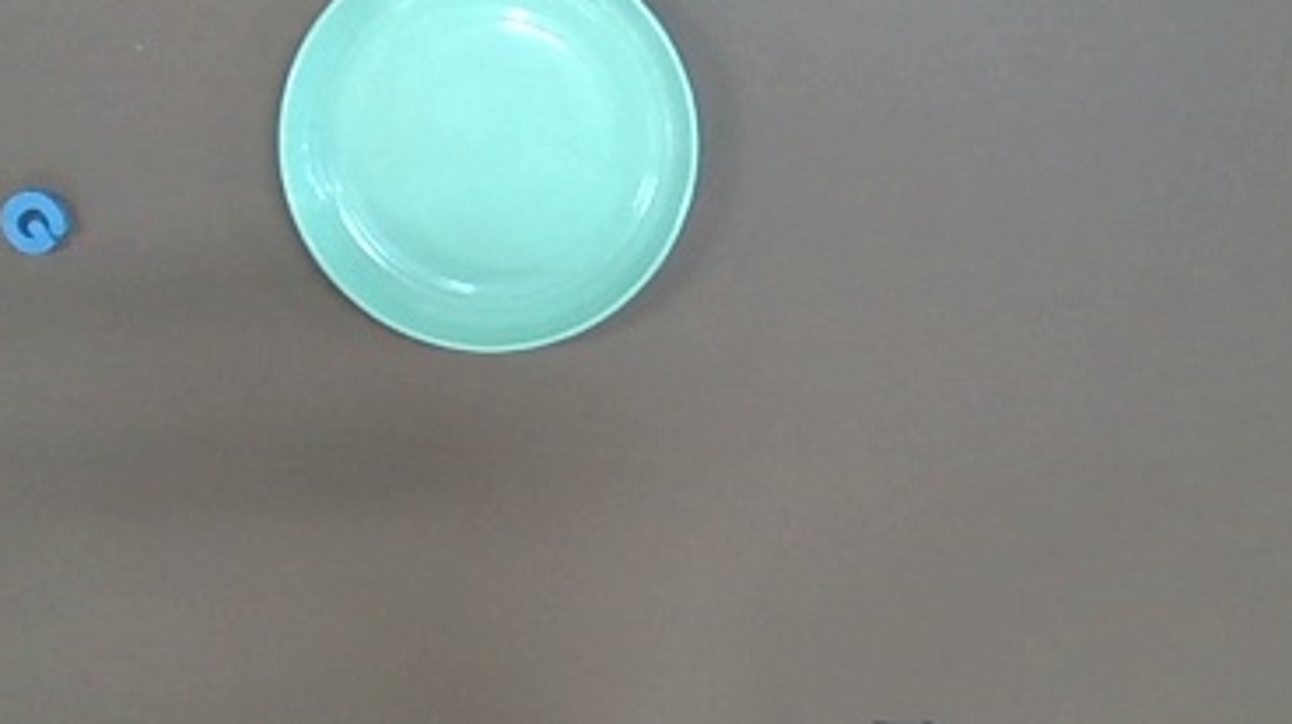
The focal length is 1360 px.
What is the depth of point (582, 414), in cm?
68.9
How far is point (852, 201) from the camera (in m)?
0.67
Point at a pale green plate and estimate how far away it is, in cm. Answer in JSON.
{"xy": [488, 141], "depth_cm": 66.2}
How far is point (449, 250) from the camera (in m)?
0.67
